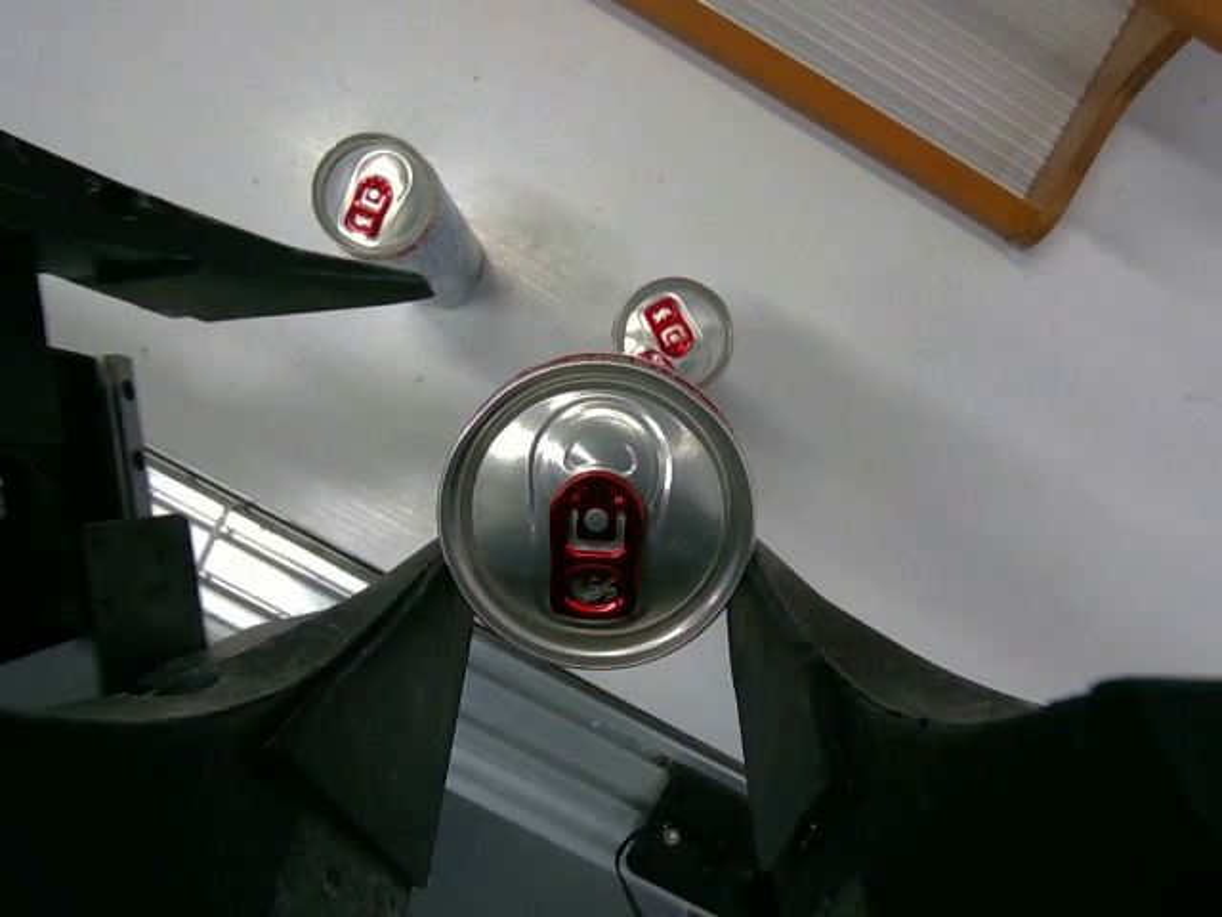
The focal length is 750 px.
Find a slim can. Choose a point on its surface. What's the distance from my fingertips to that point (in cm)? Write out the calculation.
Where the fingertips would meet: at (599, 548), depth: about 14.9 cm
Slim can: at (676, 325), depth: about 31.5 cm
Forward = object depth - fingertip depth = 31.5 - 14.9 = 16.6 cm
Right of the fingertips: about 2.6 cm
Down from the fingertips: about -7.3 cm
Straight-line distance = sqrt(forward^2 + right^2 + down^2) = sqrt(16.6^2 + 2.6^2 + (-7.3)^2) = 18.3 cm
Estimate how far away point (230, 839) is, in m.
0.06
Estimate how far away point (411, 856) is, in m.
0.11
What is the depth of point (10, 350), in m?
0.16
